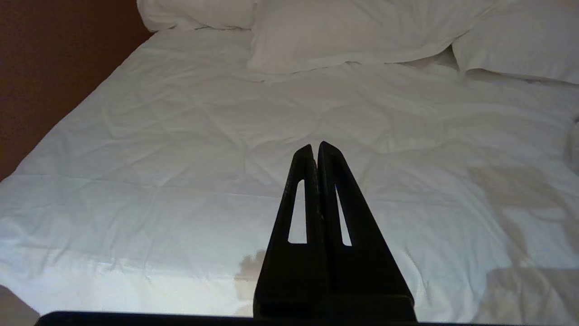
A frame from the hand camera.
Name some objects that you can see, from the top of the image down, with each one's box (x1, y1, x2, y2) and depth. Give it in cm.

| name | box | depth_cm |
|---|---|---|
| white pillow | [452, 0, 579, 84] | 76.7 |
| white pillow | [248, 0, 500, 73] | 89.1 |

